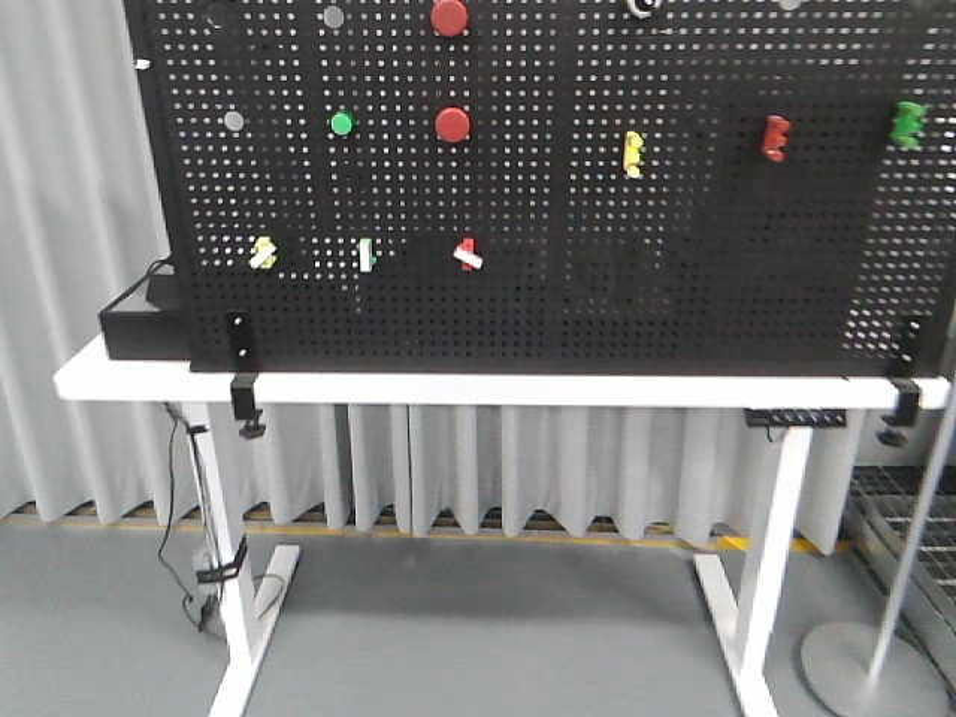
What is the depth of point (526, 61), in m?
0.846
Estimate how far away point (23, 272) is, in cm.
180.5
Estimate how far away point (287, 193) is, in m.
0.907
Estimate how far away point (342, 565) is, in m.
1.927
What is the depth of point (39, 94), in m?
1.602
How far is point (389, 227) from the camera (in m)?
0.928
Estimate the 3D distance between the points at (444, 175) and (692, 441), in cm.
115.1
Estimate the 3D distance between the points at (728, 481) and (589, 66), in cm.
140.4
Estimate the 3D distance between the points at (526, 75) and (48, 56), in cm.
126.3
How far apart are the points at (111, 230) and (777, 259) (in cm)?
144.0
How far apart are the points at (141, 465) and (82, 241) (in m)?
0.636
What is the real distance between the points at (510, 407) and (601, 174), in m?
0.969
